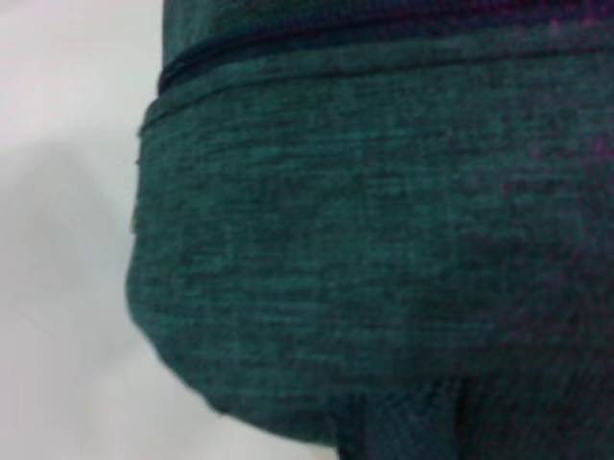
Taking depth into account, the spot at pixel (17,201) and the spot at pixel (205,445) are 17 centimeters apart.
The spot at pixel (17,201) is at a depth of 32 centimeters.
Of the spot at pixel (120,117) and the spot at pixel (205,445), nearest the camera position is the spot at pixel (205,445).
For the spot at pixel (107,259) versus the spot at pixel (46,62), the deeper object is the spot at pixel (46,62).
